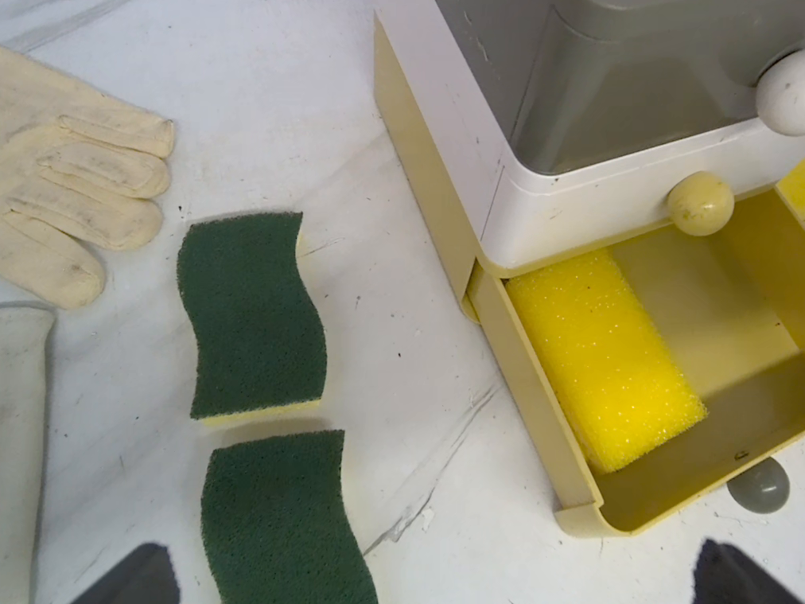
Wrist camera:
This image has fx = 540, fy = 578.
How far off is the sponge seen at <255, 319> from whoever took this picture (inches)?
~11.8 in
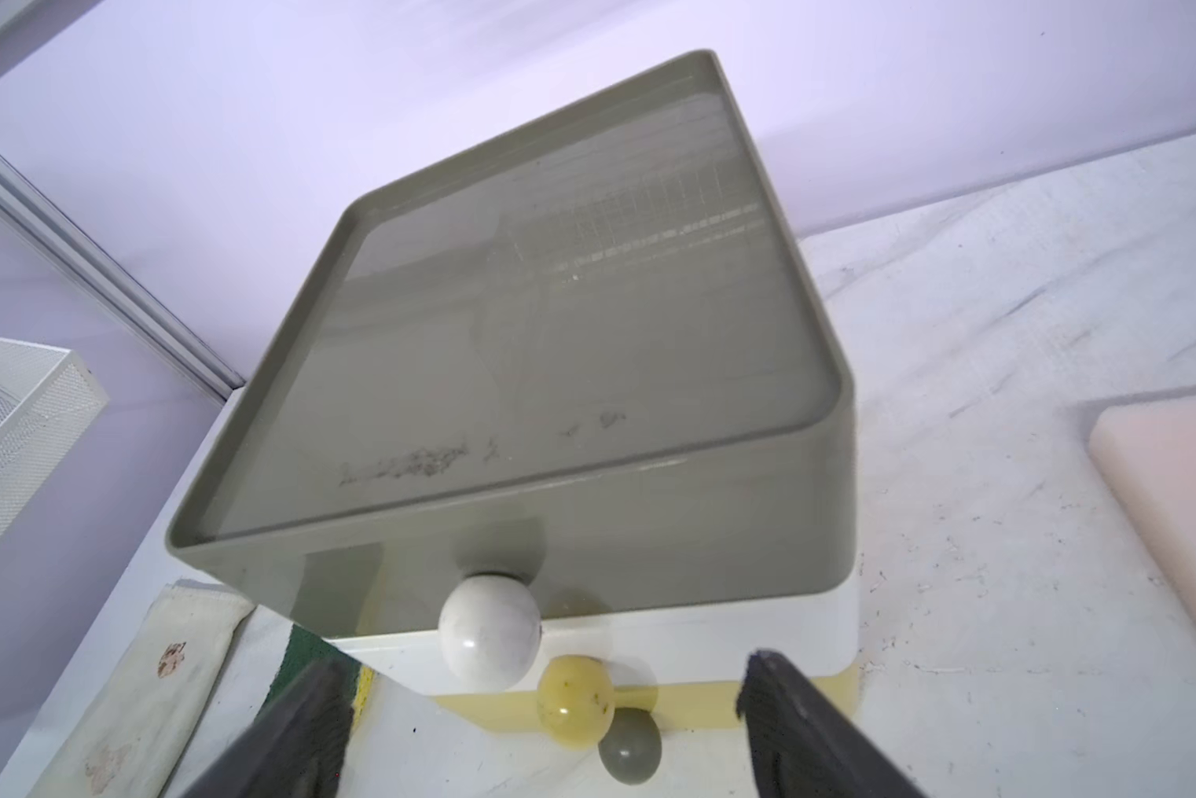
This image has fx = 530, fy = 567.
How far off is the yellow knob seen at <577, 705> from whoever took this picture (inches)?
~7.2 in
